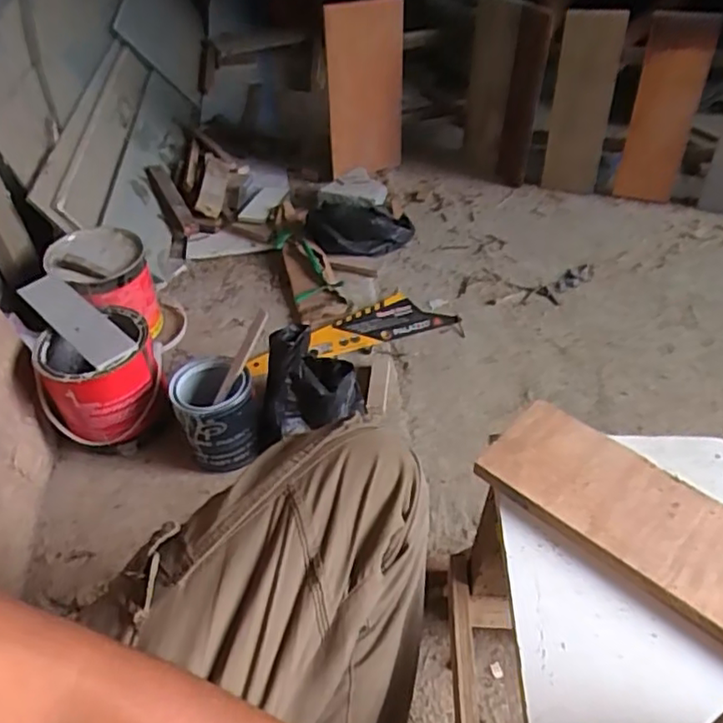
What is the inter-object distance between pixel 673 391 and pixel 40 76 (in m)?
1.260

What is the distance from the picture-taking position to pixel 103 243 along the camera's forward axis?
3.499 ft

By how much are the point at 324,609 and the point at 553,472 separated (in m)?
0.246

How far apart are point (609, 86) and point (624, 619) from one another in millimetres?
1104

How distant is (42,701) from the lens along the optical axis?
10.63 inches

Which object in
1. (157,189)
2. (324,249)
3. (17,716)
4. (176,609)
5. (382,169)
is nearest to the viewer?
(17,716)

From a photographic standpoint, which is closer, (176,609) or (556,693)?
(176,609)

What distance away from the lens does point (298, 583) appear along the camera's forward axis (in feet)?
1.382

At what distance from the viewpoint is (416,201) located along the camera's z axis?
1.398m

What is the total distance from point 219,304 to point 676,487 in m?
0.851

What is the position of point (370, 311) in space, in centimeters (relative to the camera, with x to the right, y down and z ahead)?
(1.5, -8.7, 110.1)

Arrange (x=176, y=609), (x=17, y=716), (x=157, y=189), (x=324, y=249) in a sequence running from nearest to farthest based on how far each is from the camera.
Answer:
(x=17, y=716) < (x=176, y=609) < (x=324, y=249) < (x=157, y=189)

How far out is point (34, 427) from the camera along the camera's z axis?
87.6 cm

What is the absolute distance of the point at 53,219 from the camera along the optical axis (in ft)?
3.454

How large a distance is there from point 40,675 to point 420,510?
11.64 inches

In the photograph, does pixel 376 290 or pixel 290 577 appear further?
pixel 376 290

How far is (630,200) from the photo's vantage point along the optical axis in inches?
53.94

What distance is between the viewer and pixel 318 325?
1.096 meters

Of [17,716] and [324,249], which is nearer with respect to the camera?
[17,716]

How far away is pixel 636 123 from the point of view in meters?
1.245

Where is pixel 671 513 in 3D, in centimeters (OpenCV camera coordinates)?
(25.5, 12.6, 52.1)

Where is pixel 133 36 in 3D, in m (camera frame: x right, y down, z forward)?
(-0.611, -0.873, 1.697)

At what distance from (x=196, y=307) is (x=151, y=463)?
1.161ft
